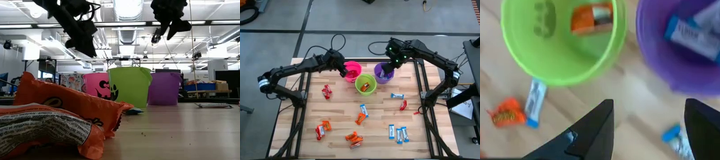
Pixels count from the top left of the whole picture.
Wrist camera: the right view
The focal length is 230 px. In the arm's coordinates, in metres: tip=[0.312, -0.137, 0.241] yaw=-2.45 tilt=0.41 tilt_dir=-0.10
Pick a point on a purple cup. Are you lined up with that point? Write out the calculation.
Purple cup: pixel (719, 24)
Going straight down, the gripper lands at: (683, 81)
Offset right in the image ~ 0.040 m
Offset up in the image ~ 0.070 m
Image right, in the arm's axes = (cos(yaw), sin(yaw)) = (cos(-2.45), sin(-2.45)) = (-0.770, -0.638)
Image up, in the arm's axes = (-sin(yaw), cos(yaw)) = (0.638, -0.770)
Move = offset right * image right + offset up * image up = 0.040 * (-0.770, -0.638) + 0.070 * (0.638, -0.770) = (0.014, -0.079) m
Goal = tip + move = (0.312, -0.137) + (0.014, -0.079) = (0.326, -0.216) m
Distance to move = sqrt(0.014**2 + (-0.079)**2) = 0.080 m
Lined up (within 0.02 m)? 0.080 >= 0.02, so no
